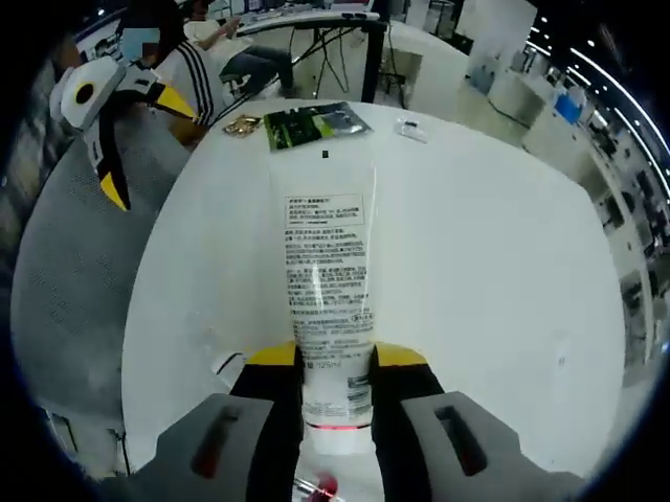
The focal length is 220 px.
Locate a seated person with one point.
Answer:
[199,63]

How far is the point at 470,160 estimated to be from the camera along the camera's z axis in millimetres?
313

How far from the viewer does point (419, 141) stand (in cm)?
31.9

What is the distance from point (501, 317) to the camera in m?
0.195

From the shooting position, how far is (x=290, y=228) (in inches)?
3.81

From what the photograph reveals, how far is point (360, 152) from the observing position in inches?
11.50

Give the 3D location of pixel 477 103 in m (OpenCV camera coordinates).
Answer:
(1.942, -1.992, 2.109)

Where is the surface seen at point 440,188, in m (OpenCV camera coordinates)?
(0.140, -0.079, 0.272)

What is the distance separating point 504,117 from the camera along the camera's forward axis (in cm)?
206.4

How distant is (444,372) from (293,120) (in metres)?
0.402

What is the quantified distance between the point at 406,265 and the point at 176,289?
0.812 ft

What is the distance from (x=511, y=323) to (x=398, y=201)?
20.8 cm

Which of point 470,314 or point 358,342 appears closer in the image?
point 358,342

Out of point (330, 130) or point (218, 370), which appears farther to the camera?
point (330, 130)

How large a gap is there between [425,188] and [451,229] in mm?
66

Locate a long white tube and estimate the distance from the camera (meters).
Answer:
(328, 282), 0.095 meters

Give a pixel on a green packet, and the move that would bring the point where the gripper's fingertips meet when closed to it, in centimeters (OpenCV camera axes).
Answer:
[314,123], offset (-4.8, -25.4, 18.9)

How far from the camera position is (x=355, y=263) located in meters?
0.096

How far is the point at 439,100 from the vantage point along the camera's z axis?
1.461 m

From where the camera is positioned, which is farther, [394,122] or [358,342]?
[394,122]
